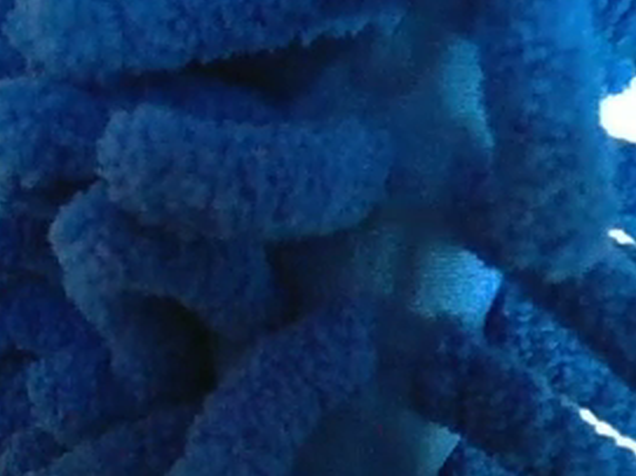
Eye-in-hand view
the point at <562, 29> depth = 0.070 m
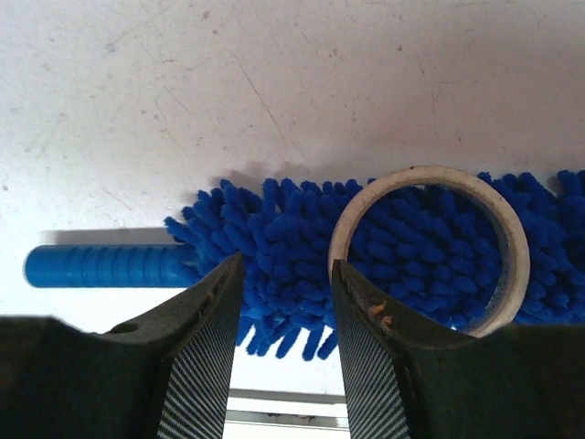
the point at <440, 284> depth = 0.168 m
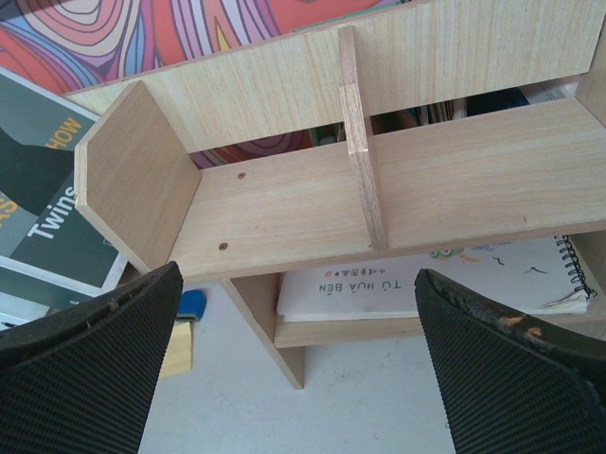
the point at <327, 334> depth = 0.379 m
